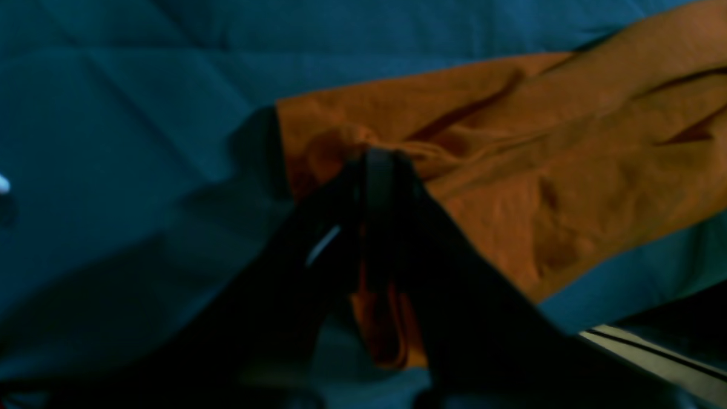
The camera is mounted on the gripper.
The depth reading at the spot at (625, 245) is 17.9 centimeters.
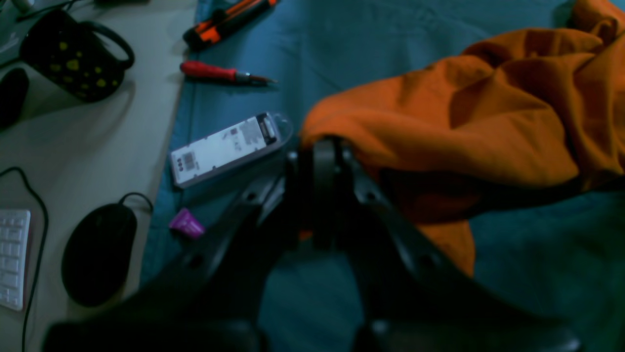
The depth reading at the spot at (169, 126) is 34.0 centimeters.
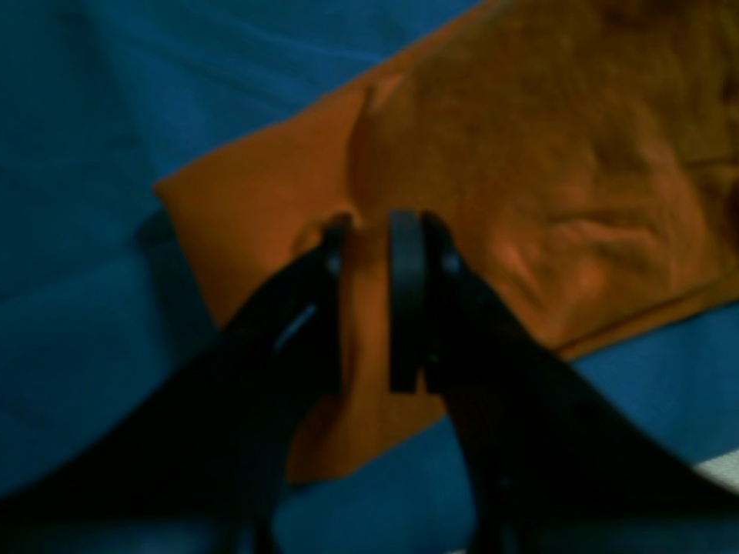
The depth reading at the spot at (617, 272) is 15.2 centimeters.
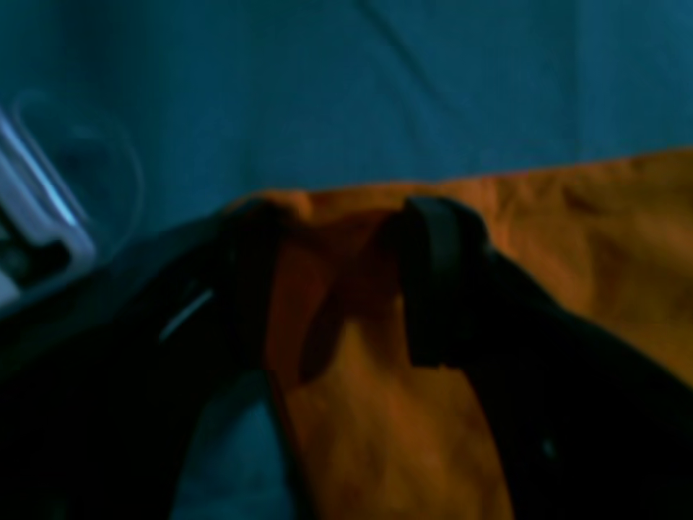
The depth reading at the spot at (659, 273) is 14.4 centimeters.
